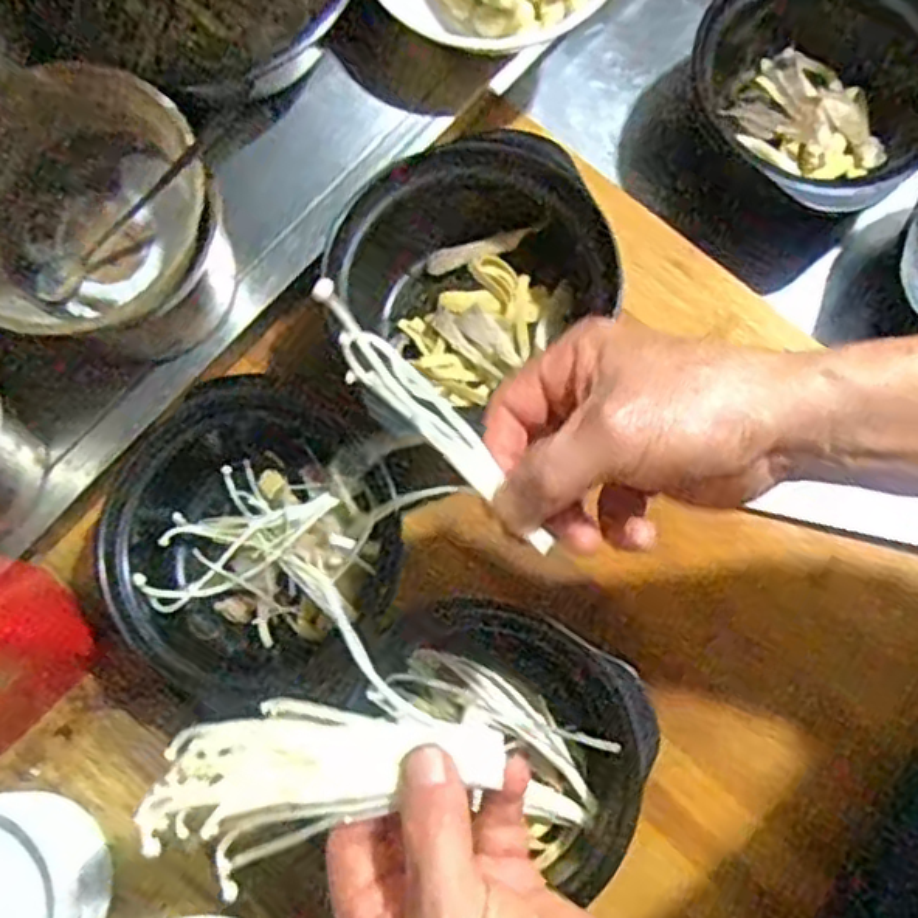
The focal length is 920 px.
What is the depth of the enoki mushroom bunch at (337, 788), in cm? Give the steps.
Edges: (151, 856), (467, 724)
Physical size: about 14.1 cm
Apparent size = sqrt((467 - 151)^2 + (856 - 724)^2) = 342 px
Depth = focal length * physical size / apparent size = 920 * 14.1 / 342 = 37.9 cm
